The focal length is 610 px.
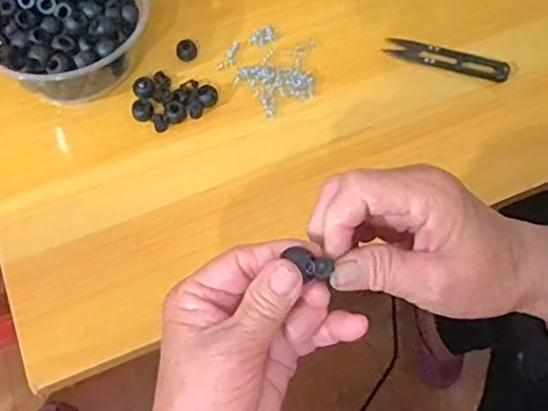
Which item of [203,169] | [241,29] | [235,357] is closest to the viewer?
[235,357]

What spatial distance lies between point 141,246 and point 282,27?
0.762 feet

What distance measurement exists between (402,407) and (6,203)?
2.089 ft

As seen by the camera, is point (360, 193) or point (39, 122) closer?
point (360, 193)

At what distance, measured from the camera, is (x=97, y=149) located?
476 millimetres

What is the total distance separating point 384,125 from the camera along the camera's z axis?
481mm

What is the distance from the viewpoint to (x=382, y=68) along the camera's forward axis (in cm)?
51.4

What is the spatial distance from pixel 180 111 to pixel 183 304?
223 mm

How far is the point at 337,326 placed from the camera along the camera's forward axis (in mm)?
289

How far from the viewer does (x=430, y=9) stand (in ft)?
1.816

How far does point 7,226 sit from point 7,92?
0.431 ft

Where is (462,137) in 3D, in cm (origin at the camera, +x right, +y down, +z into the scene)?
(14.5, -5.2, 47.4)

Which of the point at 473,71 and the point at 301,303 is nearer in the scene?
the point at 301,303

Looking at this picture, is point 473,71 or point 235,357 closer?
point 235,357

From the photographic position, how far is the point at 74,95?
0.474 meters

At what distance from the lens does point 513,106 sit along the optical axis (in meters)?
0.498

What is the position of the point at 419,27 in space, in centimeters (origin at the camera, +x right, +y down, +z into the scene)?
(12.8, -15.7, 54.2)

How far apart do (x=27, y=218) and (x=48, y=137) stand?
0.251 feet

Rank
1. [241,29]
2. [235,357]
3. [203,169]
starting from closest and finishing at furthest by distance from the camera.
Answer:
[235,357] < [203,169] < [241,29]

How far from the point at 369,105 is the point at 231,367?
28.7 cm

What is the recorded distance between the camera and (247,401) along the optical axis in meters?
0.270

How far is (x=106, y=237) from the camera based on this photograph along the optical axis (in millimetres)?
438

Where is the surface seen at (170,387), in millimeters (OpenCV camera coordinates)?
(-47, 82, 275)
